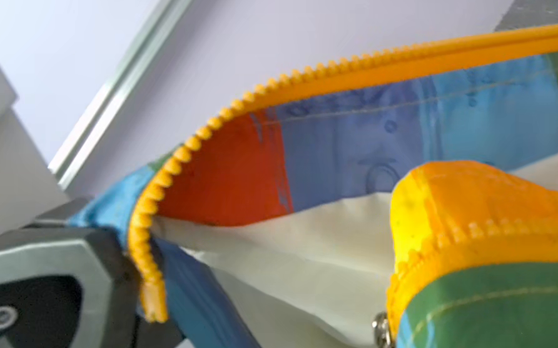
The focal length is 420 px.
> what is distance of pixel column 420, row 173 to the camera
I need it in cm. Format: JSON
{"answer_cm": 10.2}
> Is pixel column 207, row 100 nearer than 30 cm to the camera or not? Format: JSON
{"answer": false}
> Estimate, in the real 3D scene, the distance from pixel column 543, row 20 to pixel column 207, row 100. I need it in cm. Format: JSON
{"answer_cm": 47.8}
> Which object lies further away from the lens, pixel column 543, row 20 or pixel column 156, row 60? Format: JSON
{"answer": "pixel column 156, row 60"}
